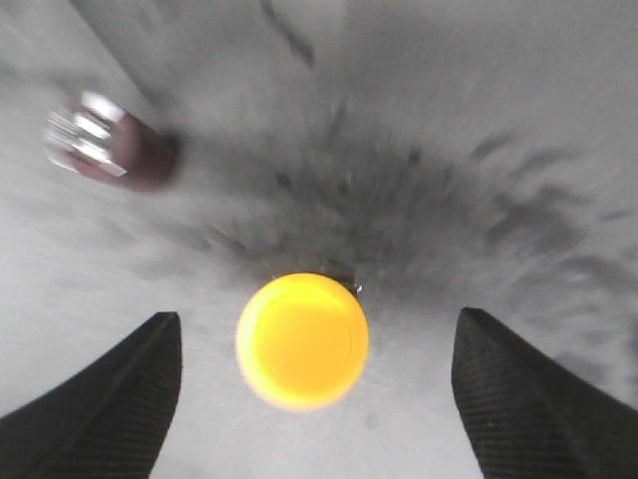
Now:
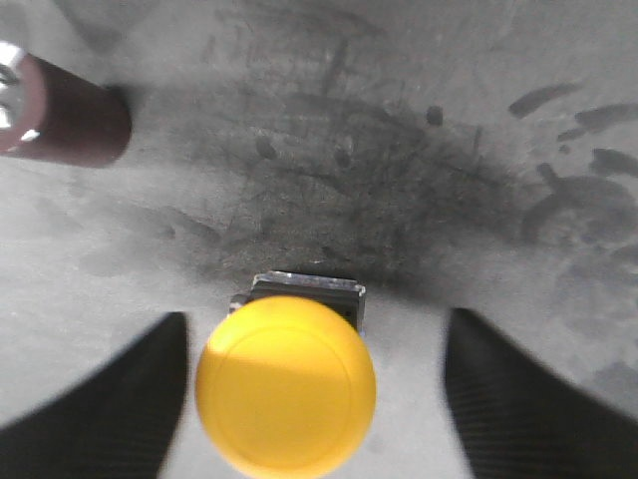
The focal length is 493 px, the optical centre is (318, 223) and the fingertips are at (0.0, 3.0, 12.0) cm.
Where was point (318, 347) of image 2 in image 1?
[329, 306]
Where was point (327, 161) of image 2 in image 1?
[332, 191]
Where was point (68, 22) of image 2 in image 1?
[135, 85]
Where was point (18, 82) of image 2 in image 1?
[119, 132]
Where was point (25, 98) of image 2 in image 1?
[123, 142]
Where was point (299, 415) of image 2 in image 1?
[315, 354]
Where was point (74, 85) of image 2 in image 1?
[147, 133]
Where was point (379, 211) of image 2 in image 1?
[372, 229]
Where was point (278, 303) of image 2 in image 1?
[299, 277]
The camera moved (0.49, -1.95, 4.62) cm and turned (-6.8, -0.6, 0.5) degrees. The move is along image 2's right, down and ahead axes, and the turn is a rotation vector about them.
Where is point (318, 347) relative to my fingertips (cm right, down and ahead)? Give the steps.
Match in image 1: (329, 306)
Lens distortion: small
Corrected for the turn = (329, 306) rotated by (6.8, 0.6, -0.5) degrees = (334, 247)
Disparity in y = 247 - 347 = -100 px
Pixels from centre = 247 - 223 = 24 px
Depth = (focal length * move down - pixels from centre * move ahead) / disparity = (493 * (-1.95) - 24 * 4.62) / (-100) = (-961.35 - 110.88) / (-100) = -1072.23 / (-100) = 10.7 cm
Right of the camera = (x - centre x) * depth / focal length = (318 - 318) * 10.7 / 493 = 0.0 cm
Down from the camera = (y - centre y) * depth / focal length = (347 - 223) * 10.7 / 493 = 2.7 cm
Offset = (right, down, depth) - fingertips = (0.0, 2.7, 10.7) - (0.0, 3.0, 12.0) = (0.0, -0.3, -1.3) cm
Between the fingers? yes
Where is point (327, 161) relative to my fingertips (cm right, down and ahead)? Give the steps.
Match in image 1: (332, 191)
Lens distortion: small
Corrected for the turn = (332, 191) rotated by (6.8, 0.6, -0.5) degrees = (337, 131)
Disparity in y = 131 - 161 = -30 px
Pixels from centre = 131 - 223 = -92 px
Depth = (focal length * move down - pixels from centre * move ahead) / disparity = (493 * (-1.95) - (-92) * 4.62) / (-30) = (-961.35 - (-425.04)) / (-30) = -536.31 / (-30) = 17.9 cm
Right of the camera = (x - centre x) * depth / focal length = (327 - 318) * 17.9 / 493 = 0.3 cm
Down from the camera = (y - centre y) * depth / focal length = (161 - 223) * 17.9 / 493 = -2.3 cm
Offset = (right, down, depth) - fingertips = (0.3, -2.3, 17.9) - (0.0, 3.0, 12.0) = (0.3, -5.3, 5.9) cm
Between the fingers? no
